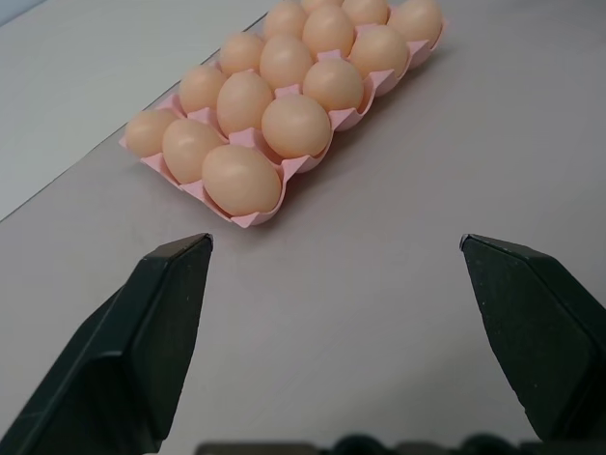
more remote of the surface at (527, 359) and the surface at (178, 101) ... The surface at (178, 101).
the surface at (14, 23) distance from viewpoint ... 50.6 cm.
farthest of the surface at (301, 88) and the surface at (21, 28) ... The surface at (21, 28).
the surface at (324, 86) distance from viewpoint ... 22.7 cm.
